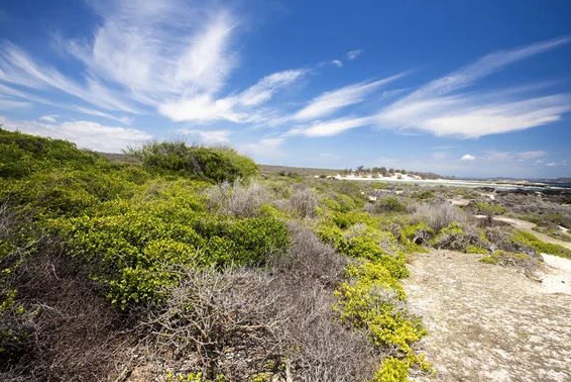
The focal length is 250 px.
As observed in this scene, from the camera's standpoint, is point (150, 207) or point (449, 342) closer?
point (449, 342)

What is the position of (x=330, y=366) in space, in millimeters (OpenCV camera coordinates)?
(506, 1978, 2840)

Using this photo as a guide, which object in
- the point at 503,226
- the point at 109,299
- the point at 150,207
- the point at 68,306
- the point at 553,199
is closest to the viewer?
the point at 68,306

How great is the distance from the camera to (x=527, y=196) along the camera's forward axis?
35172mm

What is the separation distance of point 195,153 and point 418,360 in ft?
40.5

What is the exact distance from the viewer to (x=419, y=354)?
3539mm

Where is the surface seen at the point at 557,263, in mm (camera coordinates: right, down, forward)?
(10547, 2808, 9807)

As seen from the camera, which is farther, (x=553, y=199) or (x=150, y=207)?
(x=553, y=199)

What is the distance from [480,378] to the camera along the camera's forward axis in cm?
311

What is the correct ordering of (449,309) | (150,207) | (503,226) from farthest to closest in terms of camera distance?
(503,226) → (150,207) → (449,309)

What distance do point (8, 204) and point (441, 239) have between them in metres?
11.9

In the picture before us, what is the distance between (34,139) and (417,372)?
43.2ft

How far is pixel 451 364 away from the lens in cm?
336

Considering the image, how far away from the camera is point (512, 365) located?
130 inches

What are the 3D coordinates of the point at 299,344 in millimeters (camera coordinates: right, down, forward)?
(167, 1883, 3095)

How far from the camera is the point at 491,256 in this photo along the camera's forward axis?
25.6 feet

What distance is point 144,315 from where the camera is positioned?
3556 millimetres

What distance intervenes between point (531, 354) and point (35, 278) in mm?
6567

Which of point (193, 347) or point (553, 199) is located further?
point (553, 199)

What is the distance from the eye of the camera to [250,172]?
14.0 meters

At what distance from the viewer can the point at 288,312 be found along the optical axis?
11.6 feet

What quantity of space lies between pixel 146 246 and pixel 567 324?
23.2 feet

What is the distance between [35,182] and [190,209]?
316 centimetres
